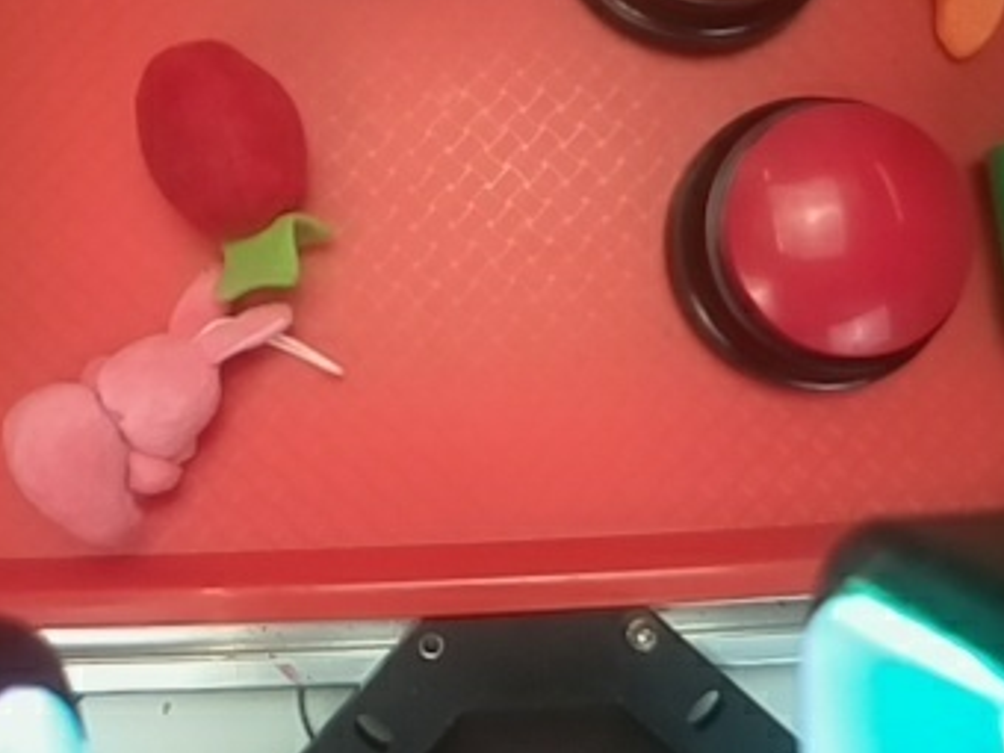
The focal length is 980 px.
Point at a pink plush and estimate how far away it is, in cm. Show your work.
Position in the image: (90, 444)
Edge pixels: (39, 505), (223, 309)
Size in the image = √((223 − 39)² + (505 − 309)²) = 269 px
Real size ≈ 7.4 cm
Depth = focal length × real size / size in the image = 980 × 7.4 / 269 = 27.0 cm
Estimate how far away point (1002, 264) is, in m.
0.30
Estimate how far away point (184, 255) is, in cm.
29.5
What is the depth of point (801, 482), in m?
0.29
